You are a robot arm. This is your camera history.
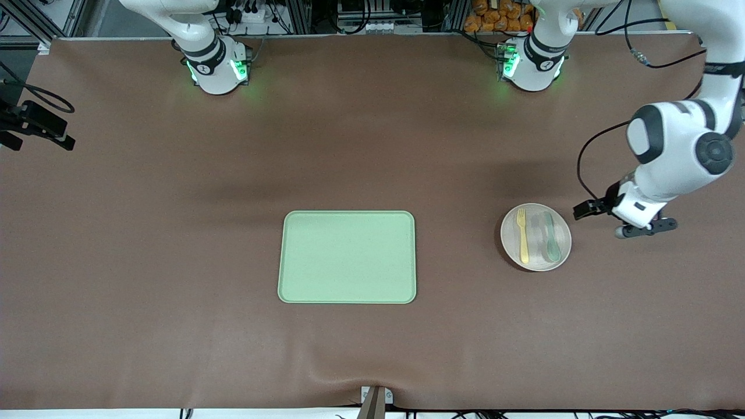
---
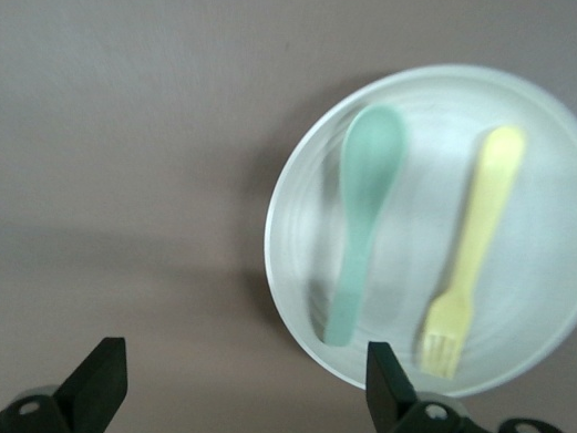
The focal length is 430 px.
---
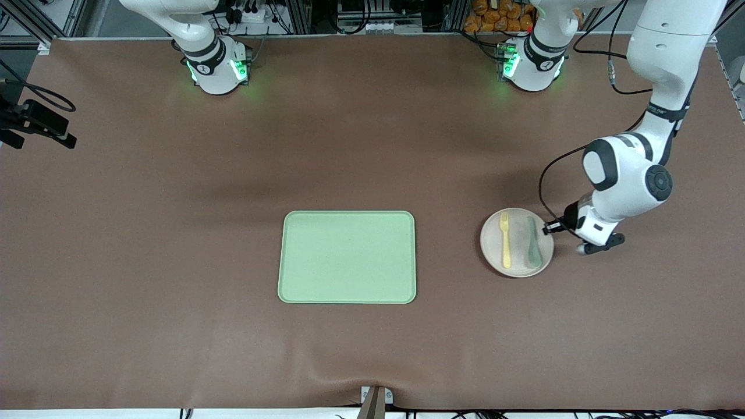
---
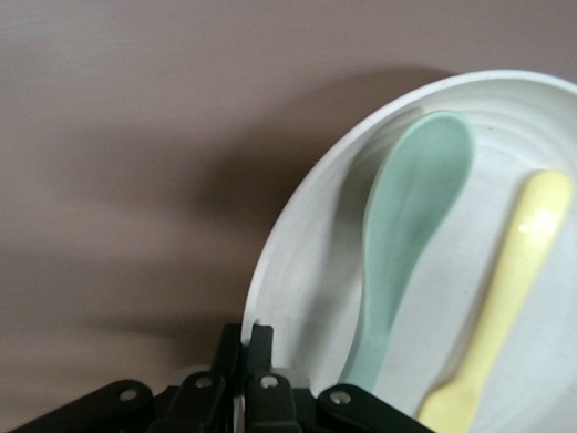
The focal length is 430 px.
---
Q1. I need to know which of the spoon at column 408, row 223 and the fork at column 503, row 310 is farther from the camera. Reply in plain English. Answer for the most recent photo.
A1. Looks like the fork.

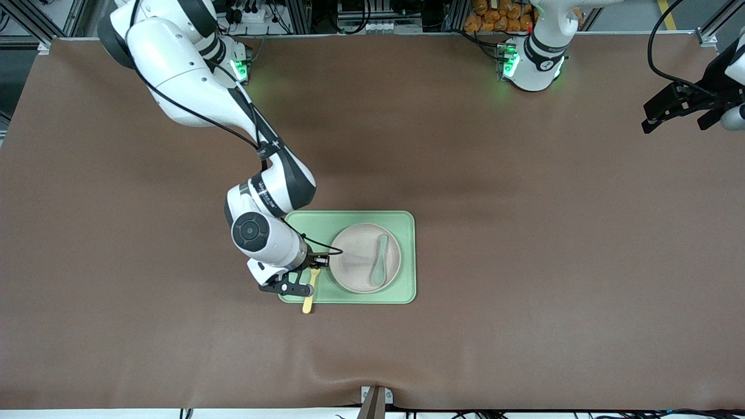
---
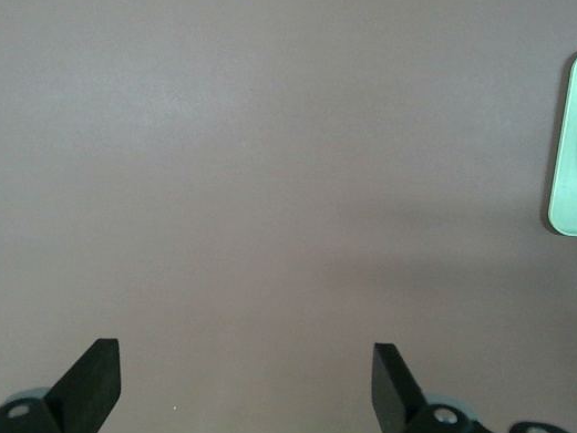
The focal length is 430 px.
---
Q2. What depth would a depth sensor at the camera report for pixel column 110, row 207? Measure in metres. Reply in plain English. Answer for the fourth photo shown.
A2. Pixel column 110, row 207 sits about 0.155m away.

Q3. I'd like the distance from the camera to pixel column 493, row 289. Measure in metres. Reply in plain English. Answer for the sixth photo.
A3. It's about 0.652m away.

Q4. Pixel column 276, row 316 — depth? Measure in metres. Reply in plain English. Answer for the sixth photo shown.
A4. It's about 0.655m away.

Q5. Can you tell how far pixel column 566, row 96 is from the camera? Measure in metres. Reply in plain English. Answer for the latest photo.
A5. It's about 0.611m away.

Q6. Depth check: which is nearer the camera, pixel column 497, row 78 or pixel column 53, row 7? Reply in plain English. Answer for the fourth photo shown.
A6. Pixel column 53, row 7 is closer.

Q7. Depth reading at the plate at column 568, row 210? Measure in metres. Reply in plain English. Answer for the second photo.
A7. Estimated at 0.274m.

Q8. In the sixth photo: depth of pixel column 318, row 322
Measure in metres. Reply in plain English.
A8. Estimated at 0.657m.

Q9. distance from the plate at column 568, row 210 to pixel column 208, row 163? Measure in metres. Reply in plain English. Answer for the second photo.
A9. It comes to 0.227m.

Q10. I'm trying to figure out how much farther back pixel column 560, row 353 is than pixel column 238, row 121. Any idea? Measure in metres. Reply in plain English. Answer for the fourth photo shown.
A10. 0.077m more distance.

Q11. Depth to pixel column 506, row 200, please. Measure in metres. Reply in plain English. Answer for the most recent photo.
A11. It's roughly 0.633m from the lens.

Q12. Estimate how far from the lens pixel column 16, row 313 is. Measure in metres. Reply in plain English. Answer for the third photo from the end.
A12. About 0.156m from the camera.

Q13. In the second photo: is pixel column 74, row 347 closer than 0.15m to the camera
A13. nope

